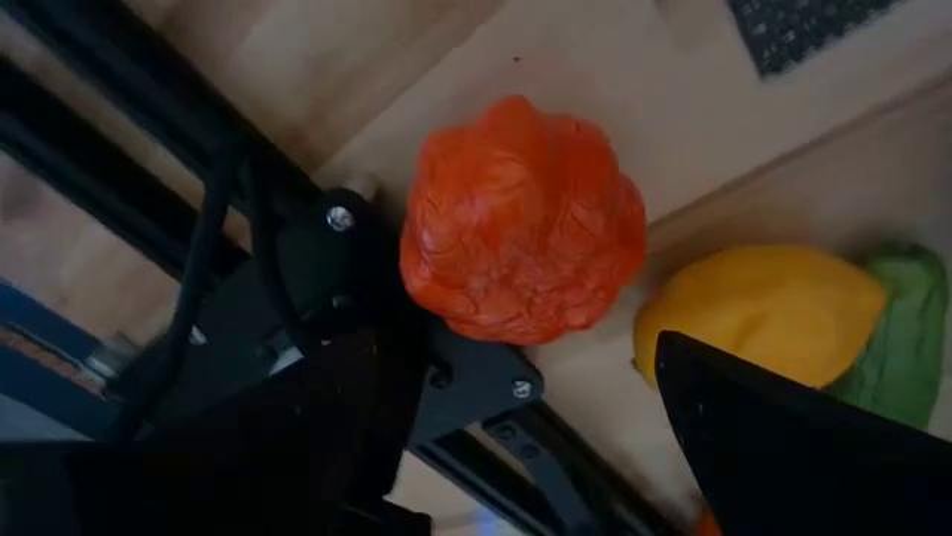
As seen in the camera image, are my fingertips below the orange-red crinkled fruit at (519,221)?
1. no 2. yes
2

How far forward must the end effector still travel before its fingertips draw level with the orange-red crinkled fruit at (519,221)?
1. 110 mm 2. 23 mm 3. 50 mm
2

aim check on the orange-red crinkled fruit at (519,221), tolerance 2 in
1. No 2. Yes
2

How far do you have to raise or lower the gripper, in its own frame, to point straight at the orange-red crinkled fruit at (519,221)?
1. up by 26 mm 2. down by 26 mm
1

